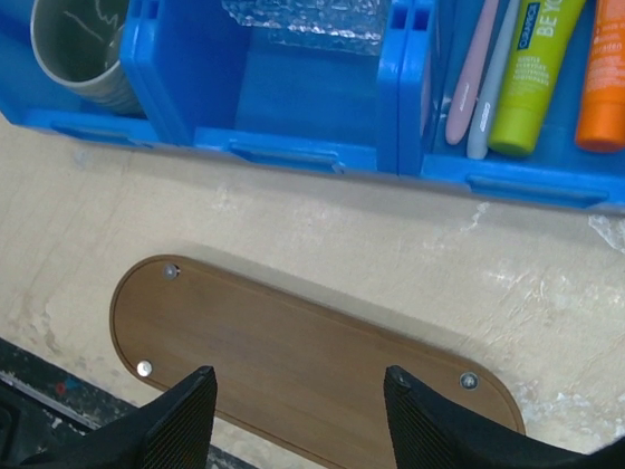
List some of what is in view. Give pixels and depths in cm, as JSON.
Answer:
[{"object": "green toothpaste tube", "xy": [540, 61], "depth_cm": 29.5}, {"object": "tray", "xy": [318, 363], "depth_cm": 32.6}, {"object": "pale blue-white toothbrush", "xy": [496, 84], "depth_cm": 31.4}, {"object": "orange tube", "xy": [619, 56], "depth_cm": 28.3}]

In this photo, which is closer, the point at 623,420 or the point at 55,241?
the point at 623,420

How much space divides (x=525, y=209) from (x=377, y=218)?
0.321ft

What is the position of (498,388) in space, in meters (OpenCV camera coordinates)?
(0.114, 0.094, 0.293)

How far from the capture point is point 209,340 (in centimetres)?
35.0

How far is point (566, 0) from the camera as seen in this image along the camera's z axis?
0.30m

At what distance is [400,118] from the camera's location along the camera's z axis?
10.04 inches

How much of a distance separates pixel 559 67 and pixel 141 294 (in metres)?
0.33

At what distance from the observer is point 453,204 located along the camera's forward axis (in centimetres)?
33.4

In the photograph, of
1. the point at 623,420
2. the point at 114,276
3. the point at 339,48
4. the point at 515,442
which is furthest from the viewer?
the point at 114,276

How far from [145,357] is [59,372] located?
0.12 m

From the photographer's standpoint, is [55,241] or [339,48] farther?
[55,241]

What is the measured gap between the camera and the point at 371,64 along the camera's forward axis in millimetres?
355

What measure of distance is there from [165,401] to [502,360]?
27.0 centimetres

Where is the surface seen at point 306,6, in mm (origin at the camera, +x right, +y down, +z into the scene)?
(-4, -136, 292)

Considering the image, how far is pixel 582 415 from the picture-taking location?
30.3cm

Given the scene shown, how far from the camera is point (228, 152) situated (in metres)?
0.32

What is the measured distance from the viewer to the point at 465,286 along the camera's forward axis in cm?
32.8
